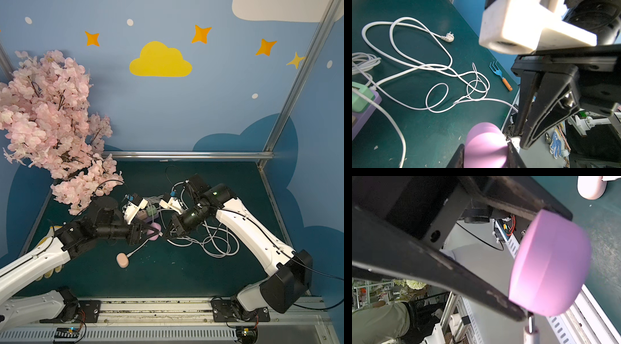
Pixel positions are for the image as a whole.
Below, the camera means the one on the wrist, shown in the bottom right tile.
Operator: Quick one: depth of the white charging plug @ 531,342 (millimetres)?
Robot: 86 millimetres
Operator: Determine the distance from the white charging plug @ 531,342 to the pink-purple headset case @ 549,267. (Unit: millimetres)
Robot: 35 millimetres
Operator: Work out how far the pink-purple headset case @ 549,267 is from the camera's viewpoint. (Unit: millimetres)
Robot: 68 millimetres
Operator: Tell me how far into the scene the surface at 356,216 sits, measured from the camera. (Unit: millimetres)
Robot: 85 millimetres
